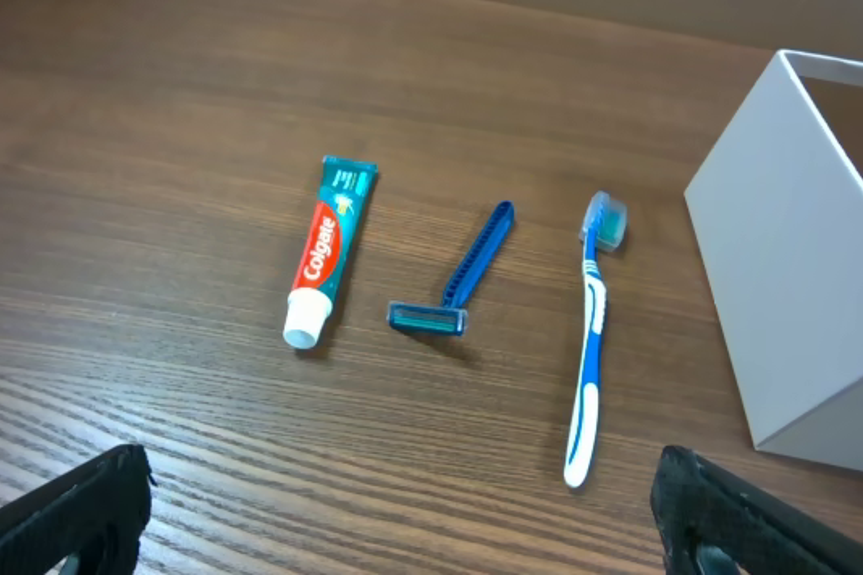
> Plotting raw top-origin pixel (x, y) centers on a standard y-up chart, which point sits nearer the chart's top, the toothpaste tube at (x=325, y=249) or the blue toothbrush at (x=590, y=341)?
the blue toothbrush
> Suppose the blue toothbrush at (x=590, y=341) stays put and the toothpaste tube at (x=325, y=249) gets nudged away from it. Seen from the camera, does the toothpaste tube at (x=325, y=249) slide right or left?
left
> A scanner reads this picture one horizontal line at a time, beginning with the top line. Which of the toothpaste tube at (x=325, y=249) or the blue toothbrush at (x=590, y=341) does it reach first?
the toothpaste tube
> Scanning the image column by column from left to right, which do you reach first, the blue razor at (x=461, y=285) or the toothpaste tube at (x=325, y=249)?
the toothpaste tube
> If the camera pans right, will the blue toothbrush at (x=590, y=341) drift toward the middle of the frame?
yes
